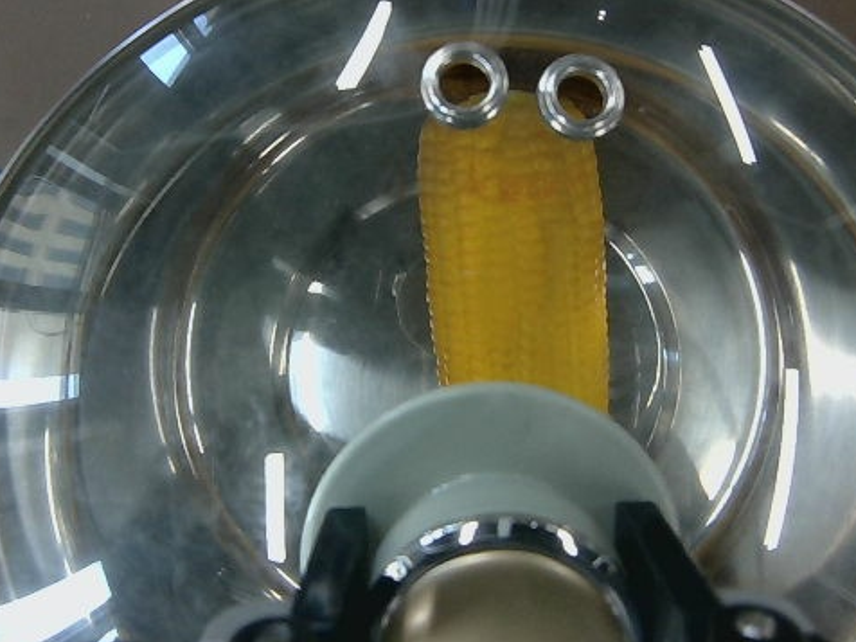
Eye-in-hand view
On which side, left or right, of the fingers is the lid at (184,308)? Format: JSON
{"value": "left"}

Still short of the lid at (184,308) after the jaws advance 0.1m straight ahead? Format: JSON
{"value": false}

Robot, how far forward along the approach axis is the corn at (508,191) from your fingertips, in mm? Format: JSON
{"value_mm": 60}

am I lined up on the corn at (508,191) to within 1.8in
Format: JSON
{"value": false}

